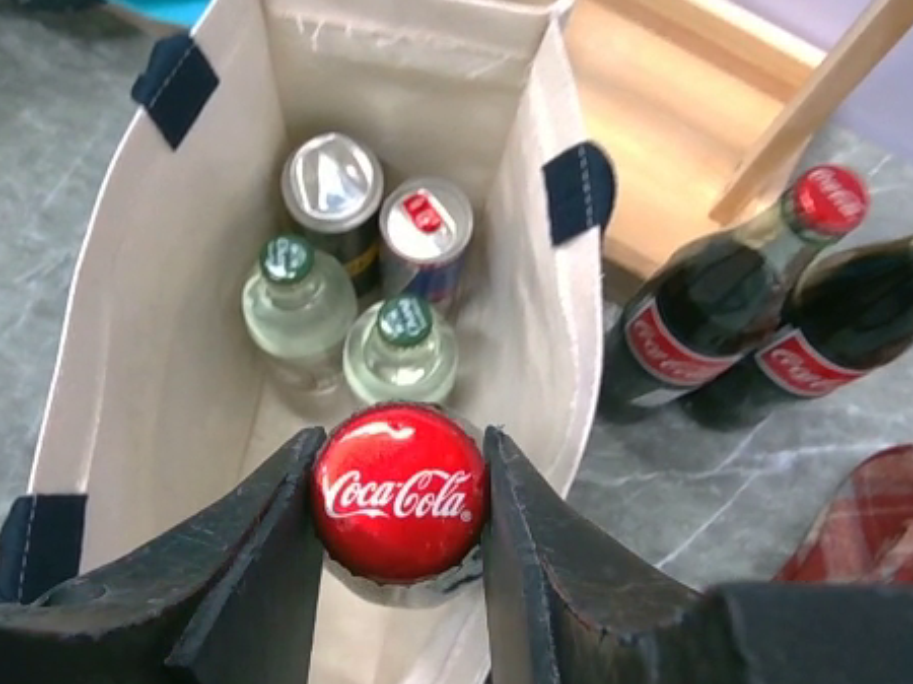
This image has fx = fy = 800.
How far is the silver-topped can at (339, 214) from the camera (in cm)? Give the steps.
Actual size ≈ 4.6 cm
Endpoints: (291, 214), (376, 214)
Size in pixels = 376 - 291 = 85 px
Distance = focal length · actual size / size in pixels = 800 · 4.6 / 85 = 43.3 cm
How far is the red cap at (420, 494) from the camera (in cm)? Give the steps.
Actual size ≈ 2.6 cm
Endpoints: (313, 494), (485, 494)
Size in pixels = 485 - 313 = 172 px
Distance = focal length · actual size / size in pixels = 800 · 2.6 / 172 = 12.1 cm
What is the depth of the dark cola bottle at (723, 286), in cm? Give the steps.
Actual size ≈ 5.7 cm
Endpoints: (691, 243), (763, 339)
Size in pixels = √((763 - 691)² + (339 - 243)²) = 120 px
Distance = focal length · actual size / size in pixels = 800 · 5.7 / 120 = 38.0 cm
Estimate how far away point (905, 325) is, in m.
0.360
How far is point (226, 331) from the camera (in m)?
0.463
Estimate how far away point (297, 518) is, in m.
0.110
